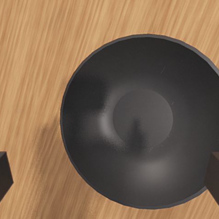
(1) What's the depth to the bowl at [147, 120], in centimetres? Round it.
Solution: 20 cm
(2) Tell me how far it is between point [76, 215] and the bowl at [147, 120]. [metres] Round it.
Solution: 0.17 m
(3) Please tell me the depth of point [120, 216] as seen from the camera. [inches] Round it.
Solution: 9 in
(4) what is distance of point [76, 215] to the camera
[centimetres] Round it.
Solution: 24 cm
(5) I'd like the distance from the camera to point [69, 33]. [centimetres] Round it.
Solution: 24 cm
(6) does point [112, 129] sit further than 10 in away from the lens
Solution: nope
